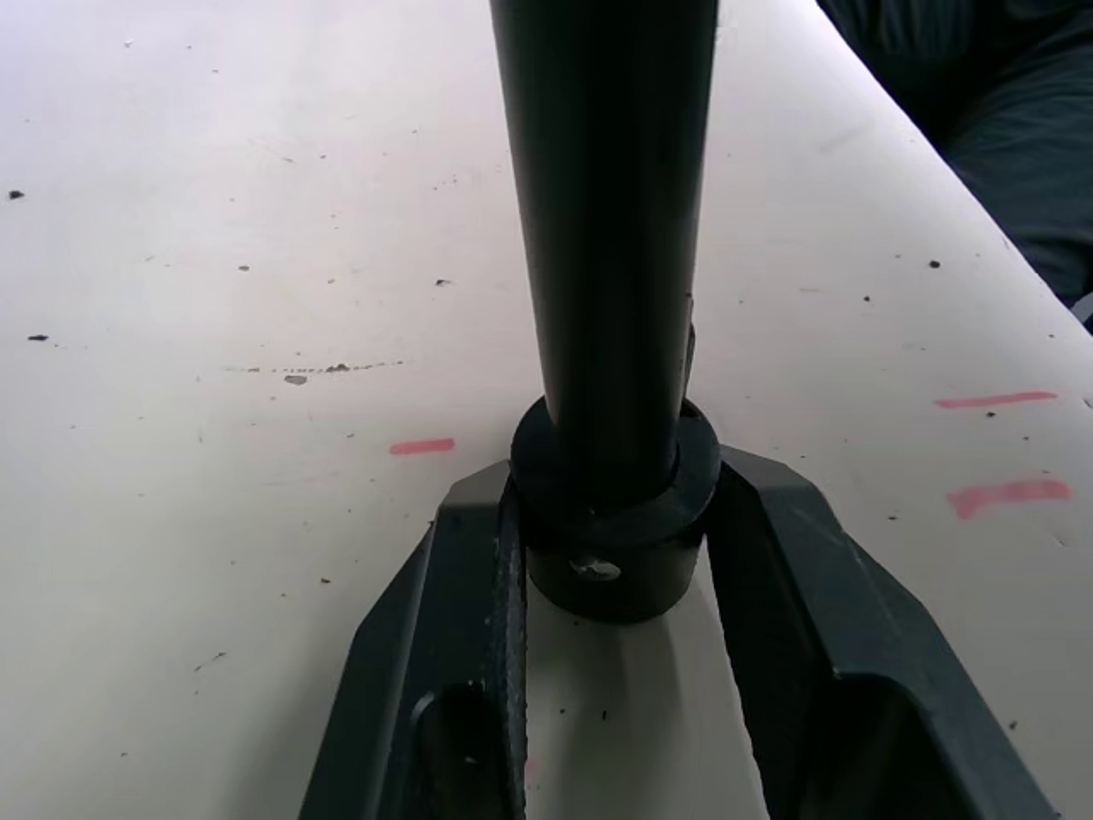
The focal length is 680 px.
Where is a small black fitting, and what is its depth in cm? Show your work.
Location: (617, 564)
Edge pixels: (521, 510), (702, 513)
Apparent size = sqrt((702 - 521)^2 + (513 - 510)^2) = 181 px
Actual size ≈ 2.2 cm
Depth = focal length * actual size / apparent size = 680 * 2.2 / 181 = 8.3 cm
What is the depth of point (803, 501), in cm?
7.4
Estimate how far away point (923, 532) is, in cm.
11.0
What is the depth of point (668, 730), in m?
0.091
